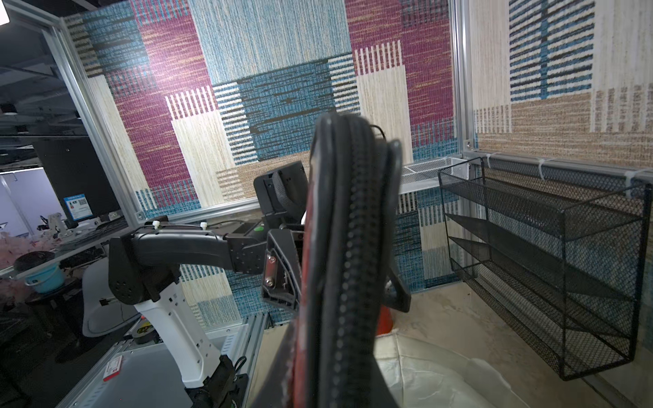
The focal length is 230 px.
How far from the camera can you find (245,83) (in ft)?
2.091

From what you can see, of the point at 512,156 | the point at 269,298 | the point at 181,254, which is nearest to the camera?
the point at 269,298

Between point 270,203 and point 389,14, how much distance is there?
1.974ft

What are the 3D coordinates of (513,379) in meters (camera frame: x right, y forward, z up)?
(0.399, 0.478, -0.346)

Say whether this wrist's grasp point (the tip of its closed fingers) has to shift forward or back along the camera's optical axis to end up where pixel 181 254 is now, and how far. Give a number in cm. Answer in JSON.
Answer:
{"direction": "forward", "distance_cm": 27.2}

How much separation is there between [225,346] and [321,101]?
0.769 m

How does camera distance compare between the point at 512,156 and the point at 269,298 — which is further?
the point at 512,156

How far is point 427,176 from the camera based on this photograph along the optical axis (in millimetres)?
673

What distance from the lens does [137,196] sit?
706mm

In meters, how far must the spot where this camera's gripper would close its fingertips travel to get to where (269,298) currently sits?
0.155

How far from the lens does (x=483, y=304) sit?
66.6cm

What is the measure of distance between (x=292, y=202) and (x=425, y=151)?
0.559 meters

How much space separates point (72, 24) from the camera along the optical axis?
0.587 meters

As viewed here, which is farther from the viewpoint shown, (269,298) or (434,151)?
(434,151)

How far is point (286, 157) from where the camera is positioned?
2.271 ft

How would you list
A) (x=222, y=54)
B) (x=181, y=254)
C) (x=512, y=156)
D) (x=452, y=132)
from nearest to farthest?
(x=181, y=254)
(x=512, y=156)
(x=222, y=54)
(x=452, y=132)

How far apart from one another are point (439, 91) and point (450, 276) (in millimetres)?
586

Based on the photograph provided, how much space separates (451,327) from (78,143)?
1.190 metres

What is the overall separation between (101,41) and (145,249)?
0.591 metres

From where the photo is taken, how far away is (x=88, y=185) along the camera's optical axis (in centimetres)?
71.4

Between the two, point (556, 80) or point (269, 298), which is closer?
point (269, 298)

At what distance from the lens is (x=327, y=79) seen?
64.4 centimetres

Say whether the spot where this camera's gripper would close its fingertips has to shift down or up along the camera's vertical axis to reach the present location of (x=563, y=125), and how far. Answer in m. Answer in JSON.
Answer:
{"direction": "up", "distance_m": 0.184}

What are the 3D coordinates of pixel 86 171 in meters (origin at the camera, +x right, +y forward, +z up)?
(-0.731, 0.706, 0.087)

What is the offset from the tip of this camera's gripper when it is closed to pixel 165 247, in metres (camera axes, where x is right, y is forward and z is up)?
(-0.253, 0.272, -0.017)

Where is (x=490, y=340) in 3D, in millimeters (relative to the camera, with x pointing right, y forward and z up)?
(413, 563, -318)

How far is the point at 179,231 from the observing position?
0.370m
